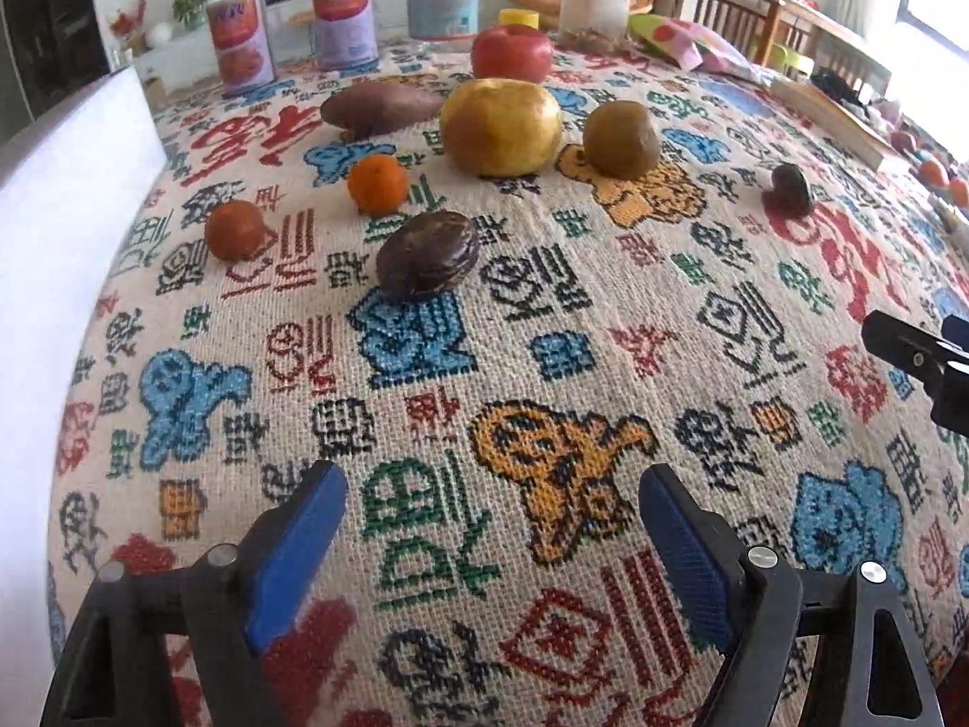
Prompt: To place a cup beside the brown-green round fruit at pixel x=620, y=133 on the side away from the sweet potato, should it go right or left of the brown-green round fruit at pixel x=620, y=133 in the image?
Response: right

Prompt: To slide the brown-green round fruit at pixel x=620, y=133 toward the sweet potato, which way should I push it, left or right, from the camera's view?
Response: left

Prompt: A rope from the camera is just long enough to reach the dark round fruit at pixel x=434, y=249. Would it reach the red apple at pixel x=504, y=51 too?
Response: no

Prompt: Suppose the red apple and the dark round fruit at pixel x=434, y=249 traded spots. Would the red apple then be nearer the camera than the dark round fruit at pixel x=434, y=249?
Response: yes

